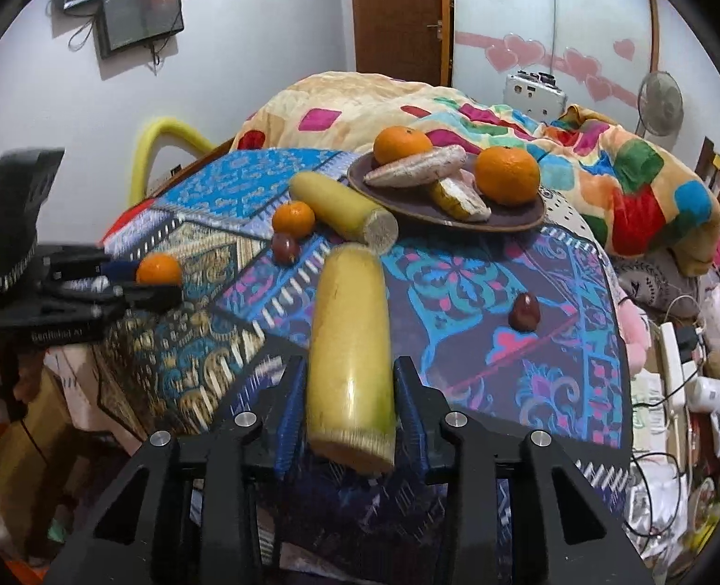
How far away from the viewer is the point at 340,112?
1.879 ft

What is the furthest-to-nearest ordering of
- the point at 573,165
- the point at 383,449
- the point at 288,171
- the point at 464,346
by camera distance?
the point at 573,165 → the point at 288,171 → the point at 464,346 → the point at 383,449

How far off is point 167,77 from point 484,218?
146.1 centimetres

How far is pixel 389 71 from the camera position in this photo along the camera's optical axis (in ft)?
6.844

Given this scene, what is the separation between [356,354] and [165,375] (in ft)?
0.392

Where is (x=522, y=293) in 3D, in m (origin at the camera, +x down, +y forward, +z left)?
(0.001, 0.165, -0.104)

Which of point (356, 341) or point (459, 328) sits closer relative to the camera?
point (356, 341)

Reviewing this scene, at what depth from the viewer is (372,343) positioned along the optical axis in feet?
0.368

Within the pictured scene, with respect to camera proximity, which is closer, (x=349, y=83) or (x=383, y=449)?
(x=383, y=449)

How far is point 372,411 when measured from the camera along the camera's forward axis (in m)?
0.092

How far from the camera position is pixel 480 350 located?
150 millimetres

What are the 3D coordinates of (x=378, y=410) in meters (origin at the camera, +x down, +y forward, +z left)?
(0.041, 0.094, -0.007)

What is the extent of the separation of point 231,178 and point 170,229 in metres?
0.117

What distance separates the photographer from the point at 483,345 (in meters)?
0.152

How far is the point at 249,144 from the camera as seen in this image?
661mm

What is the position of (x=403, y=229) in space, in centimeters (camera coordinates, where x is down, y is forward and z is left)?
(-5.0, 22.6, -3.5)

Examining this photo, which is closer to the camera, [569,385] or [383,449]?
[383,449]

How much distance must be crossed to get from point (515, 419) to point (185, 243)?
0.284 meters

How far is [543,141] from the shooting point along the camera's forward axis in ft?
1.604

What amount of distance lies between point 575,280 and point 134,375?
332 millimetres

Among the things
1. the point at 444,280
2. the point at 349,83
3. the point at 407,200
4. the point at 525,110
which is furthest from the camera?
the point at 525,110

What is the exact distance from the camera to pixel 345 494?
0.104 meters

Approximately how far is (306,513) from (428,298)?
0.454 ft
